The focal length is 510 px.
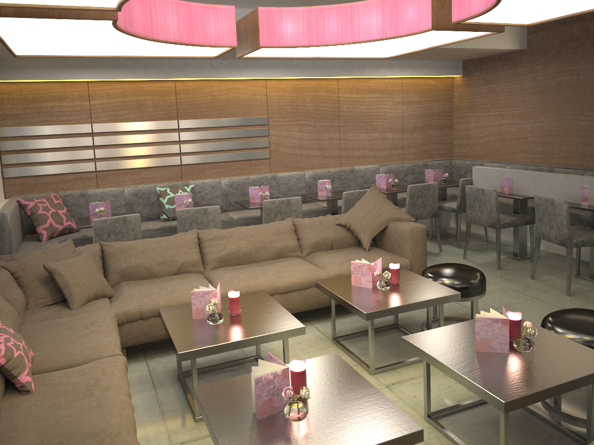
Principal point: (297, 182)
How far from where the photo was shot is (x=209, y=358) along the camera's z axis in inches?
128

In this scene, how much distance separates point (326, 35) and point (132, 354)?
2373 millimetres

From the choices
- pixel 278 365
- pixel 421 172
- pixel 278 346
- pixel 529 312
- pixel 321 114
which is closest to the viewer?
pixel 278 365

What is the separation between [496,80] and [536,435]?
16.4ft

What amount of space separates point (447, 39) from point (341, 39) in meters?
0.62

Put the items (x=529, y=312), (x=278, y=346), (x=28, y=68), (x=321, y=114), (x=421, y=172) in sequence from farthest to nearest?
(x=421, y=172) > (x=321, y=114) > (x=28, y=68) > (x=529, y=312) > (x=278, y=346)

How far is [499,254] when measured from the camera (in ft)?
15.7

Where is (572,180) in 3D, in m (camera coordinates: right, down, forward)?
(2.40, -0.01, 4.46)

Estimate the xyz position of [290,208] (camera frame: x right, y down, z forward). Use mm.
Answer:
(-57, 249, 4786)

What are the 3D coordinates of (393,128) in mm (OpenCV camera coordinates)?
(1297, -716, 6885)

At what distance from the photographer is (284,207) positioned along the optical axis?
4759 millimetres

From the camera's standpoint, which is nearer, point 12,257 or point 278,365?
point 278,365

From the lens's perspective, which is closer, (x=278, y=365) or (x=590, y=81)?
(x=278, y=365)

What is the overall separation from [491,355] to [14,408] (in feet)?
6.51

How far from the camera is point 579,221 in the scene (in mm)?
4899

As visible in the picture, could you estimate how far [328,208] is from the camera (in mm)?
5603

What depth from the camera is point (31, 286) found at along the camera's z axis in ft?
10.4

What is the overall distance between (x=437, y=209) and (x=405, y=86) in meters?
2.15

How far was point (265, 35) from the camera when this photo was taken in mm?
2914

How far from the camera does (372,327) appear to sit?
292 centimetres

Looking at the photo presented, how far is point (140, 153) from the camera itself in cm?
563

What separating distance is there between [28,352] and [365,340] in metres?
2.01

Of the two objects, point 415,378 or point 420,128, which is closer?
point 415,378
